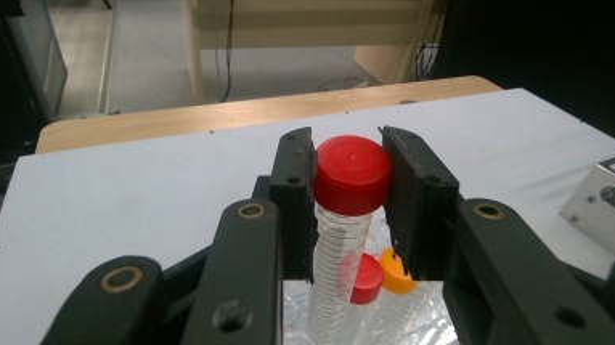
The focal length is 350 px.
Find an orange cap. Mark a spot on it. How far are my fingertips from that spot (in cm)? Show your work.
Where the fingertips would meet: pixel (340, 175), depth ≈ 11.4 cm
Orange cap: pixel (397, 283), depth ≈ 16.3 cm
Forward = object depth - fingertip depth = 16.3 - 11.4 = 4.9 cm
Right of the fingertips ≈ 3.1 cm
Down from the fingertips ≈ 5.4 cm
Distance = √(forward² + right² + down²) = √(4.9² + 3.1² + 5.4²) = 7.9 cm
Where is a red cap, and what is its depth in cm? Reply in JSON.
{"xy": [352, 161], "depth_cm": 10.2}
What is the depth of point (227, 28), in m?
1.491
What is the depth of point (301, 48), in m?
2.541
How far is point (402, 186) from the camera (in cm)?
9.1
